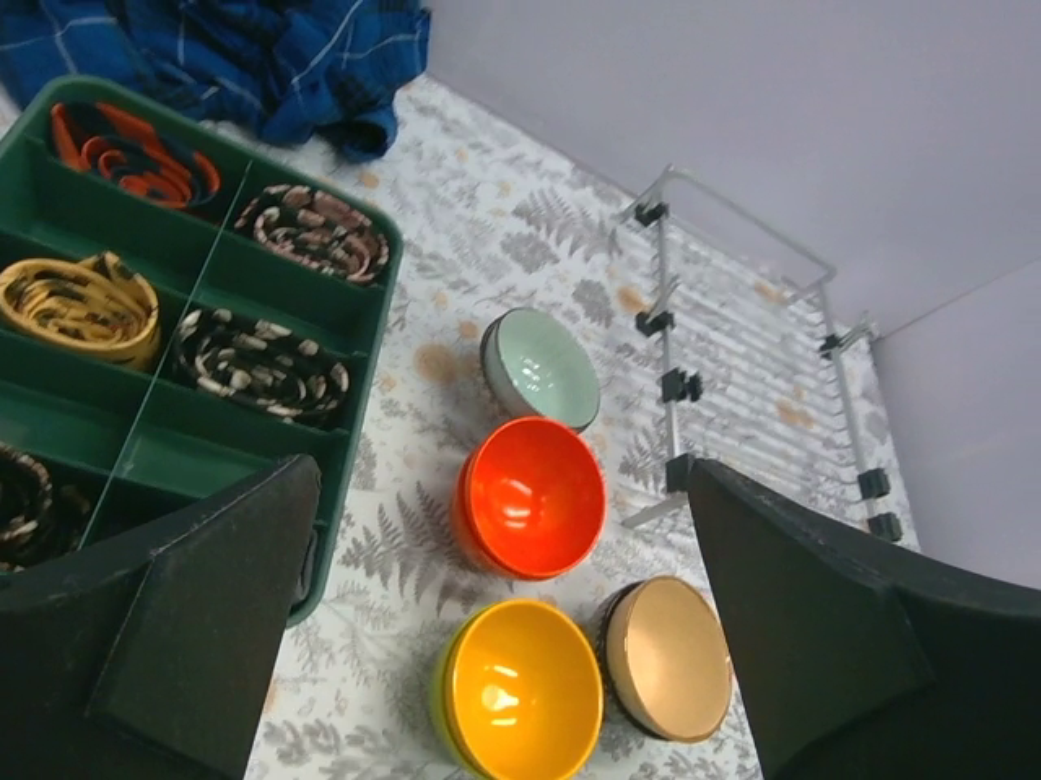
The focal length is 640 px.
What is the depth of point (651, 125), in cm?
77.4
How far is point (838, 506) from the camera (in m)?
0.79
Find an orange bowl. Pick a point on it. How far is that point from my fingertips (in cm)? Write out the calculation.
Where the fingertips would meet: pixel (501, 473), depth ≈ 14.9 cm
Orange bowl: pixel (537, 491), depth ≈ 48.6 cm
Ahead = object depth - fingertip depth = 48.6 - 14.9 = 33.7 cm
Right of the fingertips ≈ 2.4 cm
Down from the fingertips ≈ 5.5 cm
Distance = √(ahead² + right² + down²) = √(33.7² + 2.4² + 5.5²) = 34.2 cm
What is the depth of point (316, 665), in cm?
40.3
